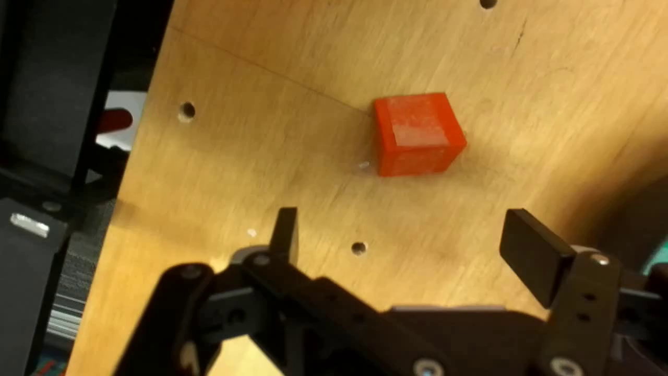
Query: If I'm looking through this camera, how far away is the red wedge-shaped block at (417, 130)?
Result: 18.9 centimetres.
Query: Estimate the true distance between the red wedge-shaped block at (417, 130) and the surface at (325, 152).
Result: 6.0 centimetres.
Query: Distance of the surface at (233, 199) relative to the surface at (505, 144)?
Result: 16.5 centimetres.
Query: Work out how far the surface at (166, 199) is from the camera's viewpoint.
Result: 23.5 centimetres.
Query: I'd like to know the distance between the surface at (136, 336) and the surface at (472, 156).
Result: 19.6 centimetres.
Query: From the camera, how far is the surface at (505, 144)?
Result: 22.4 centimetres.
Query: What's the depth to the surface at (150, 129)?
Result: 22.2 centimetres.
